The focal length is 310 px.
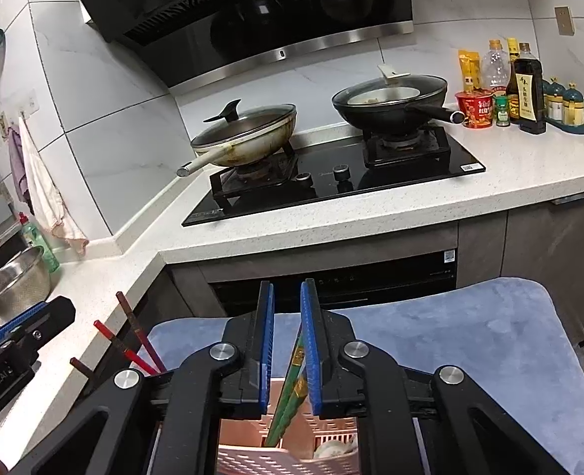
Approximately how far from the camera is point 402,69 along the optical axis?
901 mm

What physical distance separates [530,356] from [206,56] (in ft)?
3.65

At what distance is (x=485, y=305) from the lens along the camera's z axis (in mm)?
376

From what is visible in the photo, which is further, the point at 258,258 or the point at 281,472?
the point at 258,258

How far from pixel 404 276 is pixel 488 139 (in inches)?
18.75

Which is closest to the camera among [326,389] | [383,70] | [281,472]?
[326,389]

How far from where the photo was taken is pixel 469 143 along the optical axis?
0.73 metres

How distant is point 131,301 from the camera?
1.920 feet

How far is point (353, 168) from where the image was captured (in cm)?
77.8

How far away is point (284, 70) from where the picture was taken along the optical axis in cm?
96.5

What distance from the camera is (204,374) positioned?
71mm

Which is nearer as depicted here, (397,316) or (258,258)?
(397,316)

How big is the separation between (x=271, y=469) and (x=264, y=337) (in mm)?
228

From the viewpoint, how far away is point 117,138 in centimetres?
76.1

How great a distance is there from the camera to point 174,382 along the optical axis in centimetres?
6.7

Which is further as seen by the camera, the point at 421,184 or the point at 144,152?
the point at 144,152

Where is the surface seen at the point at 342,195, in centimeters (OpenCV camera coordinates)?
(11.0, -9.2, 67.0)

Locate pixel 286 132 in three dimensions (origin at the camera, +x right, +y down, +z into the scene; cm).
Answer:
(-1.3, -28.0, 79.7)

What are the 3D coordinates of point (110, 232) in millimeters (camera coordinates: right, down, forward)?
(-481, -6, 719)

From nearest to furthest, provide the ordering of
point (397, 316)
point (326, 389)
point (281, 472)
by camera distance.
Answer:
point (326, 389), point (281, 472), point (397, 316)

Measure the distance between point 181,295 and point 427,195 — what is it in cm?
64.6

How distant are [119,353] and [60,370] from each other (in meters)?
0.14

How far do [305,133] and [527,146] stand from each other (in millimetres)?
744
